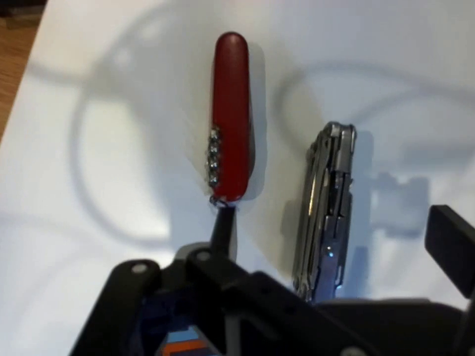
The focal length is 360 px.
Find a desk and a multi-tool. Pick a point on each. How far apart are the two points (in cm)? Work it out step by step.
Desk: pixel (113, 163), depth ~ 19.9 cm
Multi-tool: pixel (327, 208), depth ~ 19.4 cm
Difference in the image plane ~ 11.9 cm
Depth difference = 19.9 - 19.4 = 0.5 cm
Distance = sqrt(difference in the image plane**2 + depth difference**2) = sqrt(11.9**2 + 0.5**2) = 11.9 cm
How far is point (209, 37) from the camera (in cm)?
20.6
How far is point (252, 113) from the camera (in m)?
0.211
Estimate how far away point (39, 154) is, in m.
0.193
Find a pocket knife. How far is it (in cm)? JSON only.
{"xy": [233, 113], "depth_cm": 19.3}
